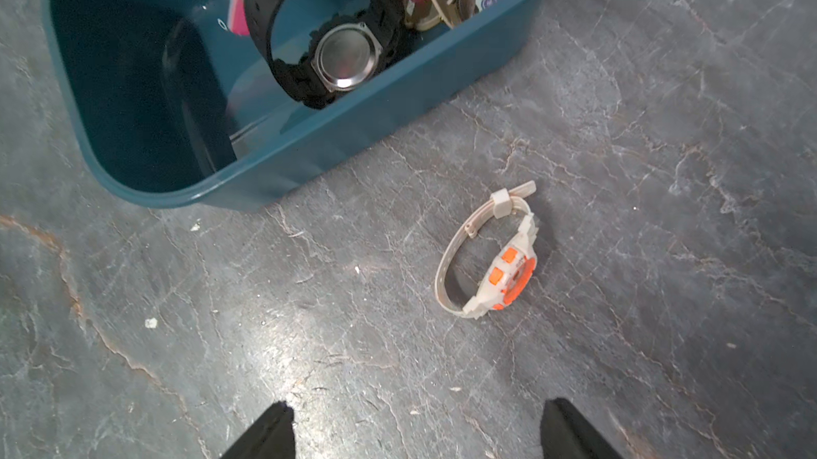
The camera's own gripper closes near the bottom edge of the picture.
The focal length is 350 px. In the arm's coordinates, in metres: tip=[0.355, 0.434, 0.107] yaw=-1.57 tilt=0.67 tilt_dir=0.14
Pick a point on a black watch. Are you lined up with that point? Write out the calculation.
Black watch: at (356, 45)
Spot straight below the gripper: (436, 370)
Offset right in the picture ≈ -0.044 m
Offset up in the picture ≈ 0.167 m
Picture right, in the arm's axes = (cos(yaw), sin(yaw)) = (cos(-1.57), sin(-1.57)) = (0.001, -1.000)
Picture up, in the arm's axes = (-sin(yaw), cos(yaw)) = (1.000, 0.001)
Move = offset right × picture right + offset up × picture up = -0.044 × (0.001, -1.000) + 0.167 × (1.000, 0.001) = (0.167, 0.044) m
Target = tip + move = (0.355, 0.434) + (0.167, 0.044) = (0.522, 0.478) m
Length of the move = √(0.167² + 0.044²) = 0.173 m
Lined up (within 0.02 m)? 0.173 ≥ 0.02, so no
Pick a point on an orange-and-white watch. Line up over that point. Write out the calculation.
Orange-and-white watch: at (510, 271)
Spot straight below the gripper: (436, 370)
Offset right in the picture ≈ 0.036 m
Offset up in the picture ≈ 0.046 m
Picture right, in the arm's axes = (cos(yaw), sin(yaw)) = (cos(-1.57), sin(-1.57)) = (0.001, -1.000)
Picture up, in the arm's axes = (-sin(yaw), cos(yaw)) = (1.000, 0.001)
Move = offset right × picture right + offset up × picture up = 0.036 × (0.001, -1.000) + 0.046 × (1.000, 0.001) = (0.046, -0.036) m
Target = tip + move = (0.355, 0.434) + (0.046, -0.036) = (0.401, 0.398) m
Length of the move = √(0.046² + (-0.036)²) = 0.058 m
Lined up already (within 0.02 m)? 0.058 ≥ 0.02, so no
